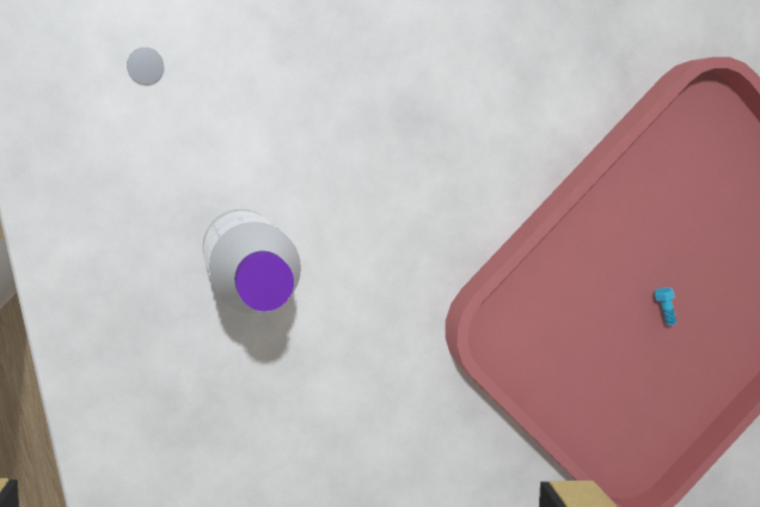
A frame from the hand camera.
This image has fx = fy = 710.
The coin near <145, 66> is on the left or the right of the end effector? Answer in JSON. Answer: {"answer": "left"}
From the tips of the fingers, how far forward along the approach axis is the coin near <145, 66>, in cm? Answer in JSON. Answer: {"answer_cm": 34.4}
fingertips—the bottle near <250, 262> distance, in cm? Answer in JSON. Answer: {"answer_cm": 22.4}
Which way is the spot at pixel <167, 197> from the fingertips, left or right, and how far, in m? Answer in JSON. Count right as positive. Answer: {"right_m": -0.076}
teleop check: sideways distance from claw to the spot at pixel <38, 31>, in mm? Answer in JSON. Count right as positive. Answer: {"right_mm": -155}
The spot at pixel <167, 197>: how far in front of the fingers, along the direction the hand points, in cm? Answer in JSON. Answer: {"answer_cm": 34.4}
